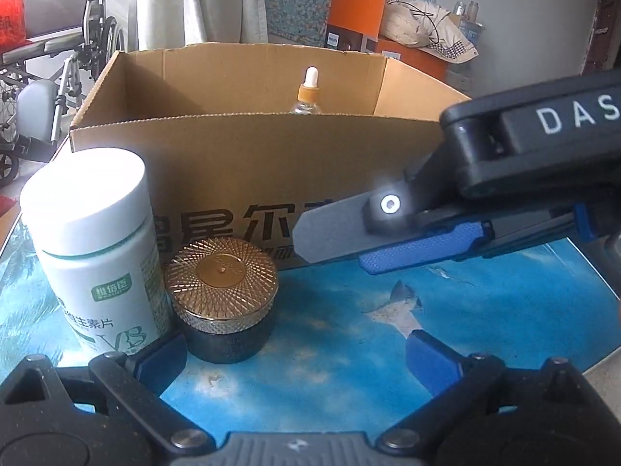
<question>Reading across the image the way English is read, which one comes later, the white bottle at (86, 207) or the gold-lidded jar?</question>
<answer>the gold-lidded jar</answer>
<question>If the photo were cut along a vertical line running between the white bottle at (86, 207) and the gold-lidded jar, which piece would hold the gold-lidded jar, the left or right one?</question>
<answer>right</answer>
